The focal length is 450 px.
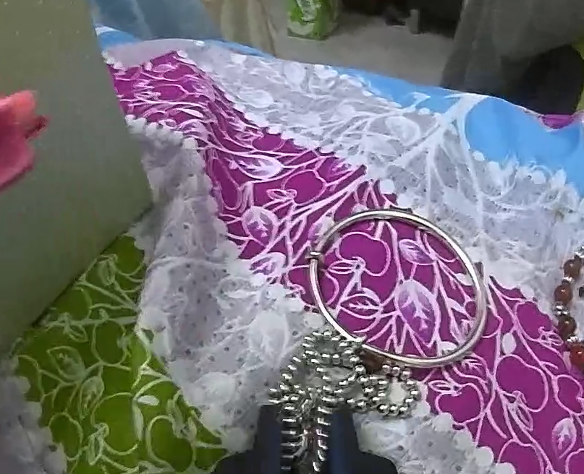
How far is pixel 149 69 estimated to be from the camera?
0.220m

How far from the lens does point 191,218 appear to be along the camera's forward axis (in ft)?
0.488

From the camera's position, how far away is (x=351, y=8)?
144.9 centimetres

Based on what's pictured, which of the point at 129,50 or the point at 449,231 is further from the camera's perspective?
the point at 129,50

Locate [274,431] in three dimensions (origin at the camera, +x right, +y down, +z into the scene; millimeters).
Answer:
(-4, 48, 103)

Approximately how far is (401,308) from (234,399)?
63 millimetres

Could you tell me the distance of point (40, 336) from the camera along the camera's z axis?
129 millimetres

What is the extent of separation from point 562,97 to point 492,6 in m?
0.163

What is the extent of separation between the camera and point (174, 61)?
22.7 cm

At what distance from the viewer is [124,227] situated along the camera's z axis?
171 mm

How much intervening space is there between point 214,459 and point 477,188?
0.496 feet

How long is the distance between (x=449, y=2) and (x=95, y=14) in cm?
116.6

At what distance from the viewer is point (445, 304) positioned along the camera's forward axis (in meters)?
0.148

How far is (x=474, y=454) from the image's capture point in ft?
0.368

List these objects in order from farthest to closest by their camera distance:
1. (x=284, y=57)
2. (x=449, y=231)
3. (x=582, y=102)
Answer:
1. (x=284, y=57)
2. (x=582, y=102)
3. (x=449, y=231)

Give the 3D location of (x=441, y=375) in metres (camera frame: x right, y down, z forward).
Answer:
(0.047, 0.043, 0.131)

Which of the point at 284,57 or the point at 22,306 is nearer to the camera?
the point at 22,306

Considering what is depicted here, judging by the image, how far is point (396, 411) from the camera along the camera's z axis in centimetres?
12.2

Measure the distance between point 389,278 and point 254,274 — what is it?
0.048 m

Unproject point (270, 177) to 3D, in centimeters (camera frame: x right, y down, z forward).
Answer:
(-0.9, -2.6, 19.4)

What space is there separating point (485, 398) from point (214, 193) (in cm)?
12.0

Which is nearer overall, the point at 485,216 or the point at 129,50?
the point at 485,216

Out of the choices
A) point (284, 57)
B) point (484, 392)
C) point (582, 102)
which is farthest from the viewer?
point (284, 57)
